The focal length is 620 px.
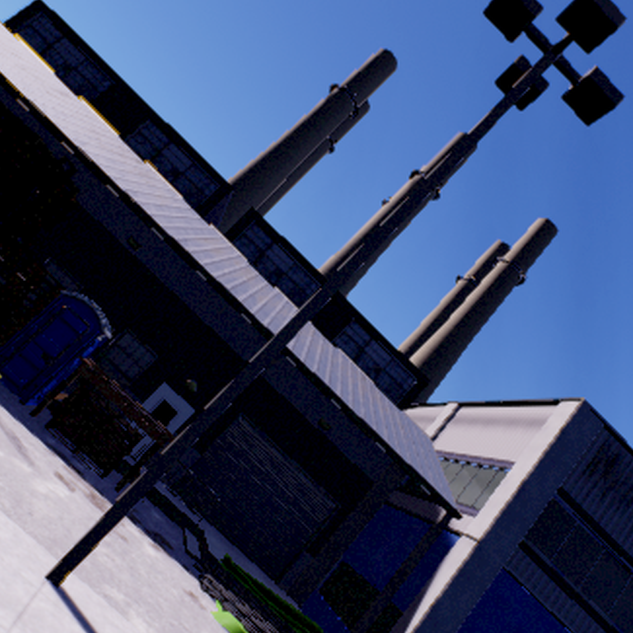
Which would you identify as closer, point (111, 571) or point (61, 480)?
point (111, 571)

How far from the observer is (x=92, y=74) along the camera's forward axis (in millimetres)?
26470

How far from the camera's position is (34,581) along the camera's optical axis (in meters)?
6.48

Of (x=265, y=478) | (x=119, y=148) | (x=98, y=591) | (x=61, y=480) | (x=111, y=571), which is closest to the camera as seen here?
(x=98, y=591)

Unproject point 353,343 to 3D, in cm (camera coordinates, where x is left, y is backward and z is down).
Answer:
(-170, -2726, 122)

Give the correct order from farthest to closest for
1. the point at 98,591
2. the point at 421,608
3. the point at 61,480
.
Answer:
the point at 421,608 → the point at 61,480 → the point at 98,591

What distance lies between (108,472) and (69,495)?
4.28m

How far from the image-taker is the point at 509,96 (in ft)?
29.6

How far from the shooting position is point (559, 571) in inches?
659

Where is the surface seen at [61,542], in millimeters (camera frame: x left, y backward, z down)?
(3529, -8821, 3159)

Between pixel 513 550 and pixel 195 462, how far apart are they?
11.1 meters

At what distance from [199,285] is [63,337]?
7166 mm

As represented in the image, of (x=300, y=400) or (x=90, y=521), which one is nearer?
(x=90, y=521)

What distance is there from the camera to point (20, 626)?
5424 millimetres

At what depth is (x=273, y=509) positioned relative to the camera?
22651 millimetres

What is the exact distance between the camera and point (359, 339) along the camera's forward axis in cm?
2735

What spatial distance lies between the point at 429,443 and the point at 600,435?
22.5ft

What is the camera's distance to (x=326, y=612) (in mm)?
20562

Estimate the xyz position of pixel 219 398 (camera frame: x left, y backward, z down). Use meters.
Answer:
(1.14, -7.48, 0.98)

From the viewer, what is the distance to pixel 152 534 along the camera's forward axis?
14.6 meters

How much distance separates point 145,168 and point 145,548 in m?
13.8

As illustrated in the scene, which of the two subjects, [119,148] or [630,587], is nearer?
[630,587]

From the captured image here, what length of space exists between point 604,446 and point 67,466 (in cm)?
1423
